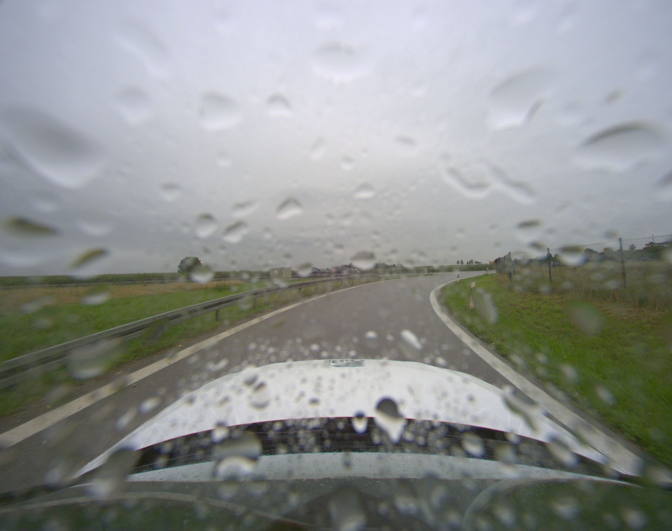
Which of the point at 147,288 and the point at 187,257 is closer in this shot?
the point at 147,288

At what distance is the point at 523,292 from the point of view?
1059cm

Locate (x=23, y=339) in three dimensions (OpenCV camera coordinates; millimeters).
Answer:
(-6176, 1443, 4900)

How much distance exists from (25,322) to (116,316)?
1.61 metres

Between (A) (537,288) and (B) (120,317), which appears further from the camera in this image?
(A) (537,288)

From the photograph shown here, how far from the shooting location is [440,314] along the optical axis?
7.87 metres

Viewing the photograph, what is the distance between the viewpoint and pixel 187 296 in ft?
37.5

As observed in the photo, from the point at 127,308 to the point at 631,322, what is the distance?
44.8ft

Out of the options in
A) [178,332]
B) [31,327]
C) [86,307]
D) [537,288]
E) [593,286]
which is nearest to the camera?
[178,332]

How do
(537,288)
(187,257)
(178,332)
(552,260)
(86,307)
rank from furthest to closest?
1. (187,257)
2. (537,288)
3. (552,260)
4. (86,307)
5. (178,332)

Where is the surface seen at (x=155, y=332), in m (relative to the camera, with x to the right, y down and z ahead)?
(-3.71, 1.36, 5.04)

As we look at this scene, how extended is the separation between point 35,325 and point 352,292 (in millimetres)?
11315

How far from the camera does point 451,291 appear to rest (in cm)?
1382

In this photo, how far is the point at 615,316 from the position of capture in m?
5.83

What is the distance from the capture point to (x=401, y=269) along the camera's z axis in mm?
49674

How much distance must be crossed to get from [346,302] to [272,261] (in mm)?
3517

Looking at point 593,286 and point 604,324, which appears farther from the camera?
point 593,286

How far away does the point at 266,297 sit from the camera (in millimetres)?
9958

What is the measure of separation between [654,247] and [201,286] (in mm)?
19415

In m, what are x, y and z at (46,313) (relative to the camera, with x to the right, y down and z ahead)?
(-8.61, 1.43, 7.35)

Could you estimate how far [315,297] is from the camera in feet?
39.0

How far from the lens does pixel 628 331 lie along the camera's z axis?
5.08 metres

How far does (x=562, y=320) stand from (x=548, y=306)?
4.33 feet
